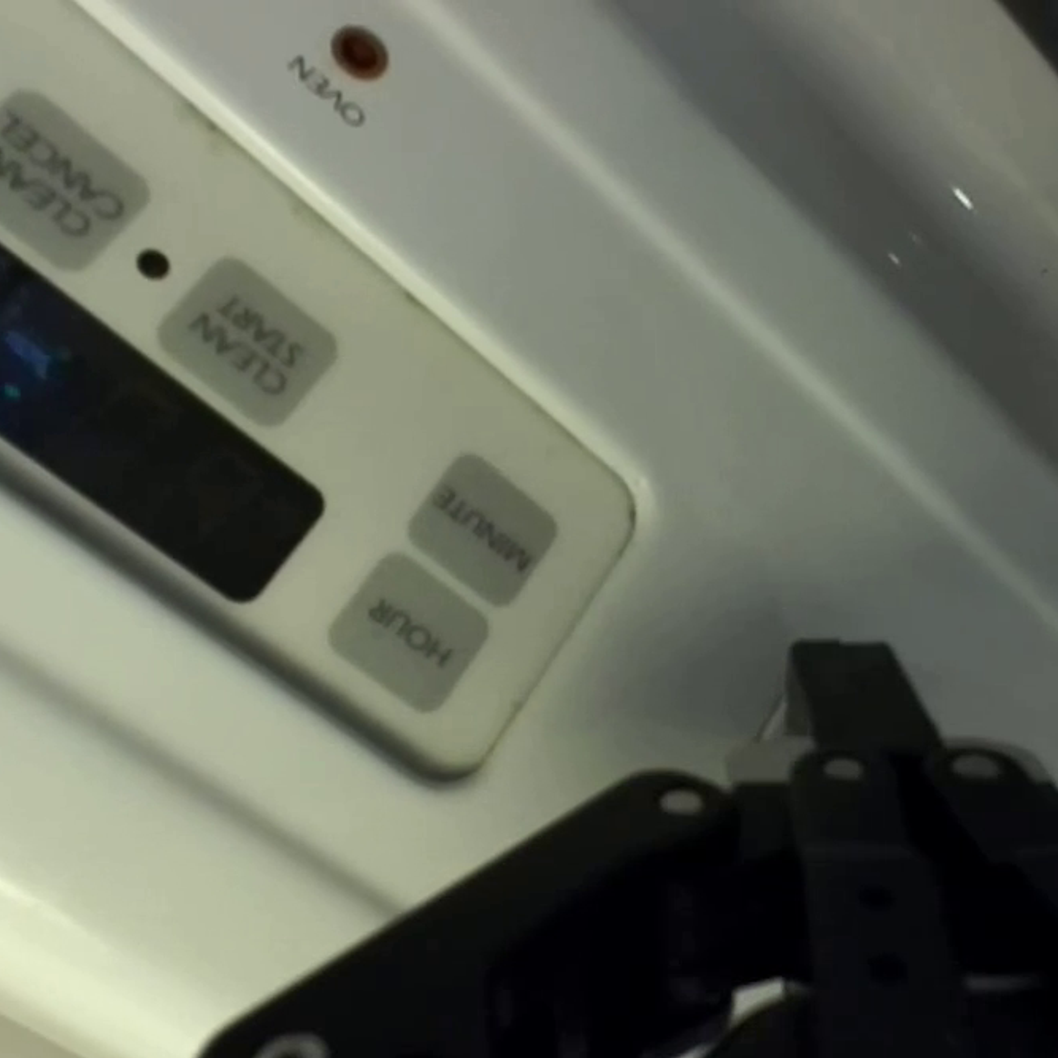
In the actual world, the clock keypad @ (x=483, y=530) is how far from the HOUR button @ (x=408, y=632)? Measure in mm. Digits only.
18
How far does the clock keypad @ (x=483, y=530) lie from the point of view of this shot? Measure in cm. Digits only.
17
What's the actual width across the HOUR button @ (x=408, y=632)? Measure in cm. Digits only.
2
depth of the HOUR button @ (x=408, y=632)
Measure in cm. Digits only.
16
